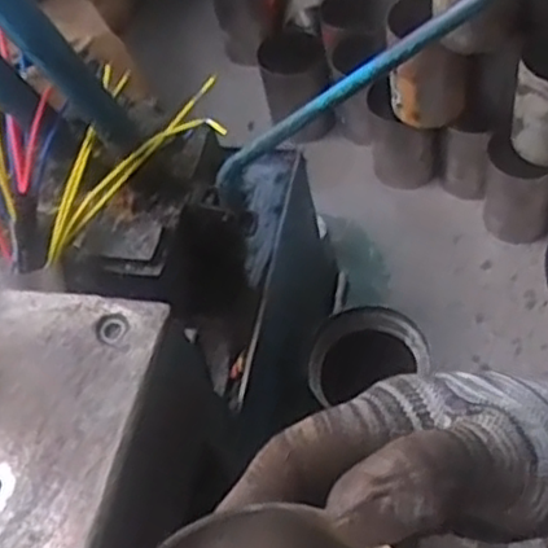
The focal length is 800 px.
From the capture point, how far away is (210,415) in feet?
1.929

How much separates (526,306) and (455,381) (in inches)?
26.70

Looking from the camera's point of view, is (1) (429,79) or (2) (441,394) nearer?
(2) (441,394)

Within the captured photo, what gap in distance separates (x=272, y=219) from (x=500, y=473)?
53.6 centimetres

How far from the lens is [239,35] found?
117.7cm

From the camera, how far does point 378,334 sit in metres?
0.795

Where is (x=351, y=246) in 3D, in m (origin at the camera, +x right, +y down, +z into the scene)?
(0.100, -0.035, 1.019)

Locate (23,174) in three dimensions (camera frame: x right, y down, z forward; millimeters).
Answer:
(-181, -75, 630)

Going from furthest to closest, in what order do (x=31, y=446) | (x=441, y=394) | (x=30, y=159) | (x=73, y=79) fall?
(x=30, y=159) → (x=73, y=79) → (x=31, y=446) → (x=441, y=394)

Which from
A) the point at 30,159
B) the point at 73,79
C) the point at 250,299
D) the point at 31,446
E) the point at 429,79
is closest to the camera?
the point at 31,446

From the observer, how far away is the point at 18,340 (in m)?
0.502

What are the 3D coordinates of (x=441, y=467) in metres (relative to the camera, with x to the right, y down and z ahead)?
(0.051, 0.058, 0.241)

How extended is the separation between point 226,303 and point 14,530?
302 millimetres

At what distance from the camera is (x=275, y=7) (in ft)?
3.798

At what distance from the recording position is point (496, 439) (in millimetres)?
253

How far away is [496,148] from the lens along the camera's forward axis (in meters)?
1.011

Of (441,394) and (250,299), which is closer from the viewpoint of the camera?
(441,394)

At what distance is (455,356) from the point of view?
0.961m

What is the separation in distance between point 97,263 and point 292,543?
40.1 centimetres

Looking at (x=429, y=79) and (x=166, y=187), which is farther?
(x=429, y=79)

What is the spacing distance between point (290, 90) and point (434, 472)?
3.010 feet

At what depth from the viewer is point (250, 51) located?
118.4cm

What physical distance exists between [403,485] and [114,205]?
0.455m
